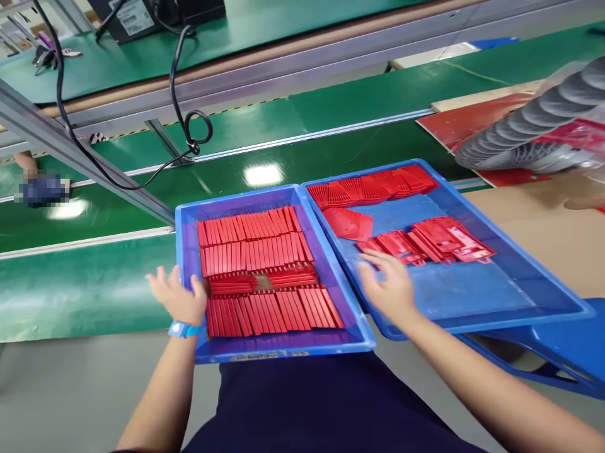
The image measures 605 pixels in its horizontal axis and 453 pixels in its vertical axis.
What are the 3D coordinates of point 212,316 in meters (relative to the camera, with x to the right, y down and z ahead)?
(-0.220, 0.303, 0.458)

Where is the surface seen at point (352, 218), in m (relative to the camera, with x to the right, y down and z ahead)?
(0.131, -0.033, 0.657)

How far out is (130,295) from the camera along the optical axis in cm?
51.6

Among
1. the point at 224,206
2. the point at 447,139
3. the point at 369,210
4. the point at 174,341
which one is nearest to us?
the point at 174,341

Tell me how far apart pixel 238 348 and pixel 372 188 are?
0.669 metres

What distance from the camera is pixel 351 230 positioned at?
63.6 cm

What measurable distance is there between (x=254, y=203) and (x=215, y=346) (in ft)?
1.677

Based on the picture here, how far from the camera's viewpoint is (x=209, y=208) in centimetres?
56.5

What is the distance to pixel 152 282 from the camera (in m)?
0.323

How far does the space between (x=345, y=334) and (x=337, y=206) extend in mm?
427

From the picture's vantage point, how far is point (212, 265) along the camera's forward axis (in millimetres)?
515

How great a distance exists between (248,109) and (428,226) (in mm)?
1098

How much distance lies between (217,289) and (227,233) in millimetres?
210

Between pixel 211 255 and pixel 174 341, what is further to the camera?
pixel 211 255

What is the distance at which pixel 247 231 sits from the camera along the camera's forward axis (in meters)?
0.564

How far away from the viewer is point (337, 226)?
647 millimetres

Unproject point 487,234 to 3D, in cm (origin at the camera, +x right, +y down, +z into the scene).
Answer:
(42.1, 2.5, 66.4)

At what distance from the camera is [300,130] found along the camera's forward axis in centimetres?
87.6

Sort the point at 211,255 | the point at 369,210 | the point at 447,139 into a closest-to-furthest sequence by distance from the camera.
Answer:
the point at 211,255 < the point at 369,210 < the point at 447,139

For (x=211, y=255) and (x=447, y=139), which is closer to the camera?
(x=211, y=255)

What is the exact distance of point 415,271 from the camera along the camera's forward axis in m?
0.653

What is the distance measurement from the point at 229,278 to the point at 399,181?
62.2 centimetres
